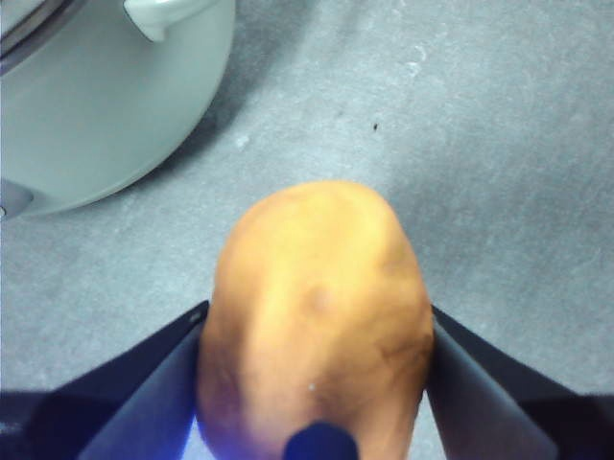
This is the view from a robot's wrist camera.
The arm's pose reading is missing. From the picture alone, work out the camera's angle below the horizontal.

79 degrees

